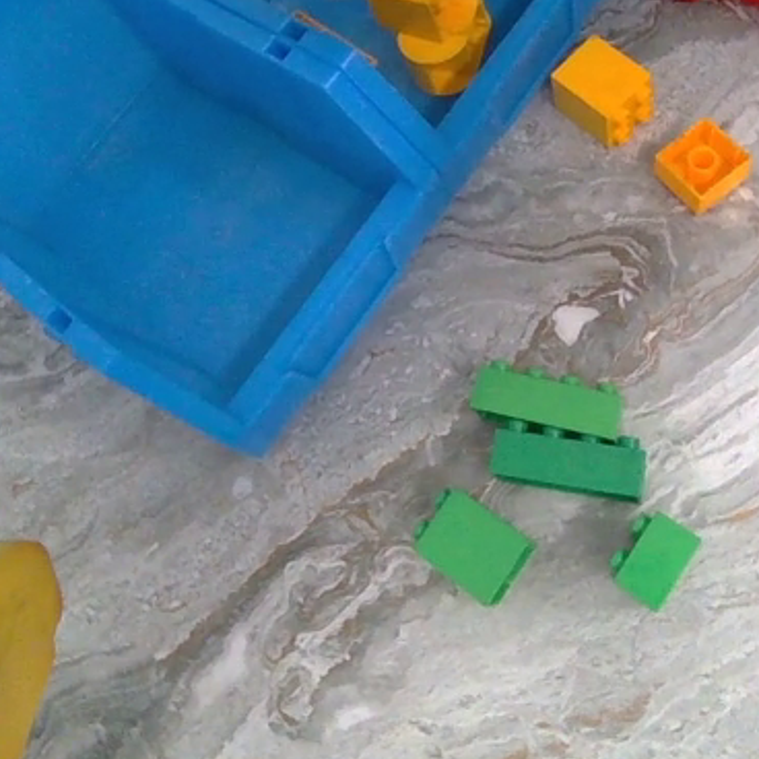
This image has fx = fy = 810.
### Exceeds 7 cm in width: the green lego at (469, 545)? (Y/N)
N

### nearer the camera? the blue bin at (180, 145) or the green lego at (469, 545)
The green lego is the nearer one.

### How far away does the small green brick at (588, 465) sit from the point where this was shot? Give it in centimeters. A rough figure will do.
Maybe 33 cm.

